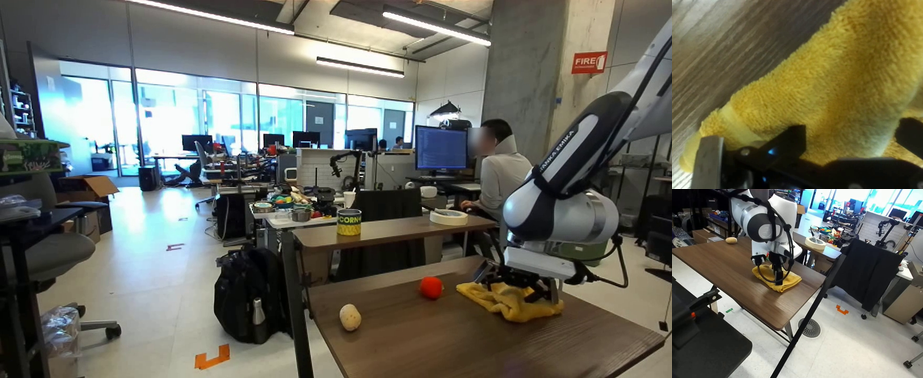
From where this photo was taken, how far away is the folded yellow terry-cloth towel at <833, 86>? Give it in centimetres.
Roughly 11.6 cm
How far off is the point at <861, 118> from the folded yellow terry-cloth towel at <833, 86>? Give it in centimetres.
Roughly 2.6 cm
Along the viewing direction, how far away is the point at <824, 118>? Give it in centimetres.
Roughly 12.5 cm
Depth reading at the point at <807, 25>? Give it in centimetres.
Roughly 12.5 cm
